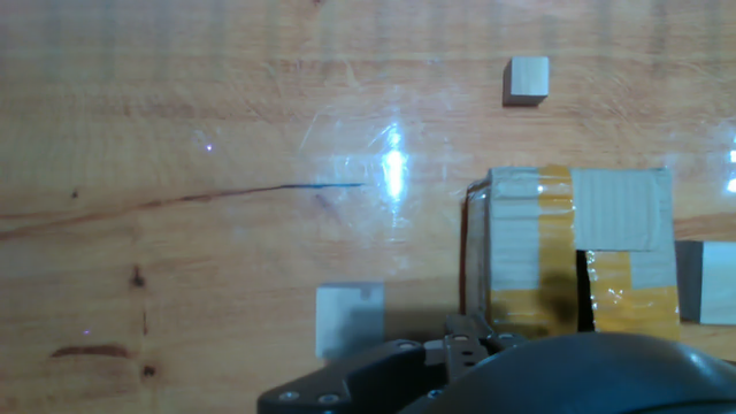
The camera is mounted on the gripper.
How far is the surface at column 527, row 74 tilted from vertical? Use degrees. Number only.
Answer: 89
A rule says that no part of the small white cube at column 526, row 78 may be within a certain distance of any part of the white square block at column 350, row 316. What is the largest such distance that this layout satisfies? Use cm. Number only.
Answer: 17.3
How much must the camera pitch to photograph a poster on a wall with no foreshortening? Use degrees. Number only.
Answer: 87
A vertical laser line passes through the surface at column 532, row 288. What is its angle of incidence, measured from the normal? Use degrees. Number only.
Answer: 4
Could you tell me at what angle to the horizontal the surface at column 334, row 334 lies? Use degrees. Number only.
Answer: 2
